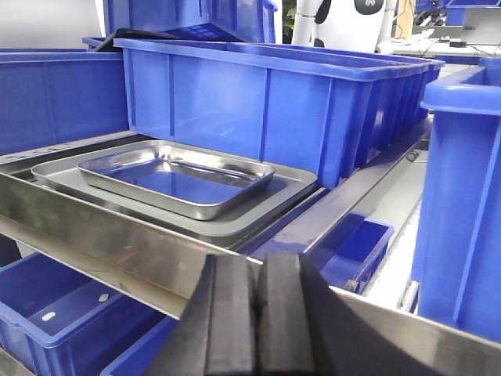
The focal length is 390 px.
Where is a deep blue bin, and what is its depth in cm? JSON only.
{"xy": [61, 97], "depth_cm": 66.4}
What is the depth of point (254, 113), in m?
0.581
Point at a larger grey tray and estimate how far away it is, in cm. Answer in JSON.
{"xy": [291, 183], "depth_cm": 53.4}
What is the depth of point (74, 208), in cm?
41.7
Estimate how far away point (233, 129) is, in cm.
61.2
